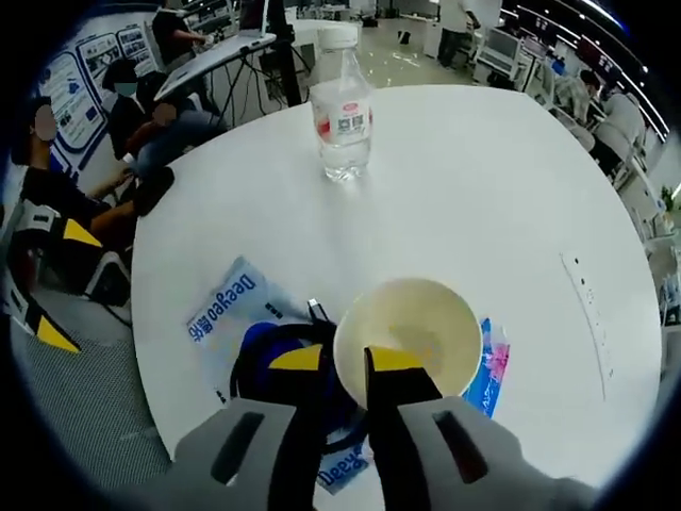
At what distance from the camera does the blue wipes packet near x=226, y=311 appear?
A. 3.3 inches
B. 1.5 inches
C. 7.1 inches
C

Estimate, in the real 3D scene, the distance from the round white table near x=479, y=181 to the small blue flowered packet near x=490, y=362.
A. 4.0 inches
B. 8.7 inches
B

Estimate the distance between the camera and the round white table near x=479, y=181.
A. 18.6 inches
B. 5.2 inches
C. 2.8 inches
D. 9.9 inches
D

